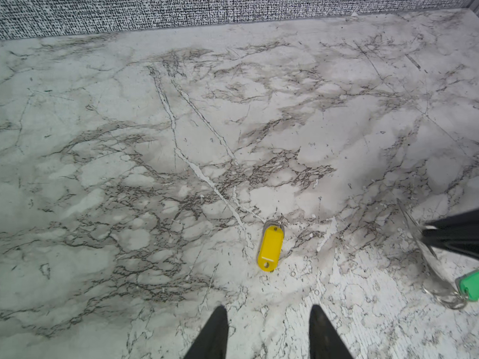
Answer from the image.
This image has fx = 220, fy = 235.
In a left-to-right scan of the image, is the green key tag near <477, 286> met before or after the midpoint?

After

If this photo were flipped top to bottom, would the yellow key tag near <273, 231> appear to the left or right of the green key tag near <477, 286>?

Left

